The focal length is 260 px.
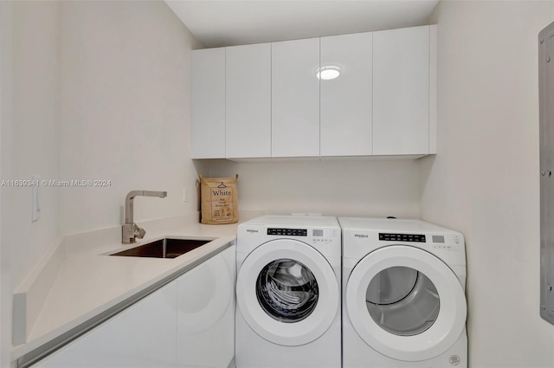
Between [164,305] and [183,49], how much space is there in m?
1.90

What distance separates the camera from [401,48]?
1832 millimetres

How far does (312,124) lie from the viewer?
6.43ft

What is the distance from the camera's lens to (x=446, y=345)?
4.47 ft

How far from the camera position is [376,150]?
6.15 ft

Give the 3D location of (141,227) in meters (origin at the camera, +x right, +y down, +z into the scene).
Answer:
(-0.81, 0.26, 1.52)

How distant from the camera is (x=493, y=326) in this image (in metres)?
1.18

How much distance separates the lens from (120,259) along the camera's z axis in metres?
1.09

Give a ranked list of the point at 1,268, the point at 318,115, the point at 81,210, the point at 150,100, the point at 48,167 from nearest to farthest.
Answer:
the point at 1,268
the point at 48,167
the point at 81,210
the point at 150,100
the point at 318,115

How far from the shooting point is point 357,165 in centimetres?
228

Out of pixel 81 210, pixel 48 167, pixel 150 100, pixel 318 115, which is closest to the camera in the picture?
pixel 48 167

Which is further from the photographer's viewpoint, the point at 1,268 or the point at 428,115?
the point at 428,115

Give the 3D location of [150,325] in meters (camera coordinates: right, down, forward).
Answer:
(-0.41, 0.45, 0.83)

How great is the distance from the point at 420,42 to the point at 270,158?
1.37 m

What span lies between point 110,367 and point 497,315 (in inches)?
59.1

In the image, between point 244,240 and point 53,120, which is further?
point 244,240

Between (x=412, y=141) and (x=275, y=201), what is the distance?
122 centimetres

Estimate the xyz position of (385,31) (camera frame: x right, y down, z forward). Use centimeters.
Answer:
(79, -110, 185)

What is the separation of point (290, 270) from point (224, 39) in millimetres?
1974

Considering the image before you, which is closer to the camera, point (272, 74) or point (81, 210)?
point (81, 210)

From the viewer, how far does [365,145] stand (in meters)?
1.89

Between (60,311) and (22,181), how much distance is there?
356 mm

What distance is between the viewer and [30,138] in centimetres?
76
